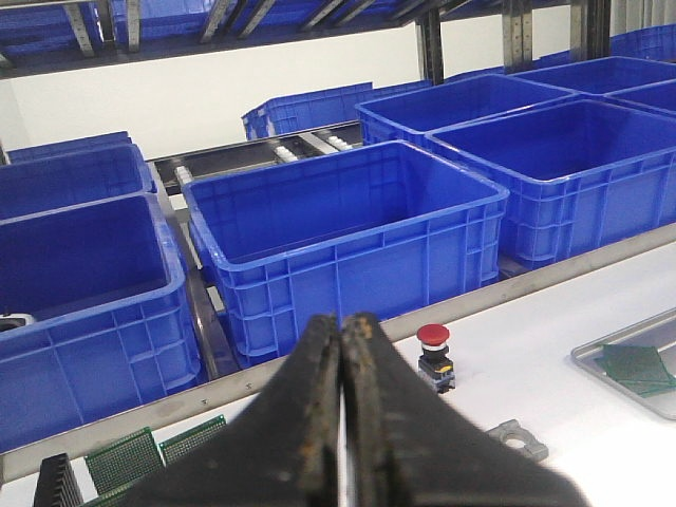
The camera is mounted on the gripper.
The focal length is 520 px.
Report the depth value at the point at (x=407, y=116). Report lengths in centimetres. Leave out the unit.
134
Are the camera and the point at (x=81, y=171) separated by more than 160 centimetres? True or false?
false
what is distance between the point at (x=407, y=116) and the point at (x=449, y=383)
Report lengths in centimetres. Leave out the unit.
86
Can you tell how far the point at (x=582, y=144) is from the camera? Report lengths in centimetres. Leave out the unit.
117
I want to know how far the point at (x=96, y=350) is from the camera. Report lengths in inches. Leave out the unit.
23
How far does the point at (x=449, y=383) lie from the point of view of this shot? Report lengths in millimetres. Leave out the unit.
621
